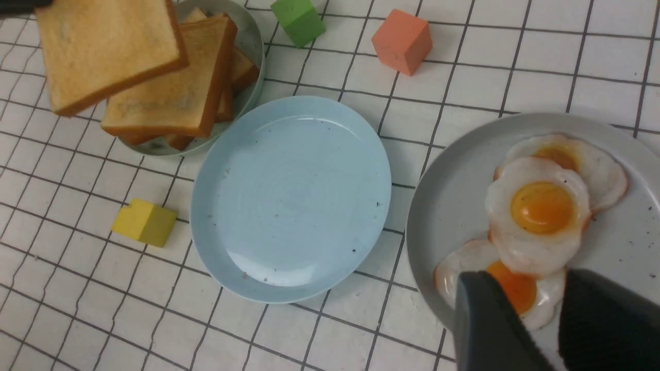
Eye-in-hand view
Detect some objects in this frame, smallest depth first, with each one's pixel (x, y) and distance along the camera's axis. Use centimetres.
1. large gray plate: [621, 244]; 32.3 cm
2. fried egg: [535, 300]; 32.5 cm
3. fried egg: [538, 209]; 32.9 cm
4. fried egg: [606, 181]; 33.3 cm
5. orange-red cube: [403, 41]; 39.6 cm
6. light blue plate: [294, 195]; 42.0 cm
7. yellow cube: [142, 221]; 42.7 cm
8. large gray plate: [248, 39]; 49.4 cm

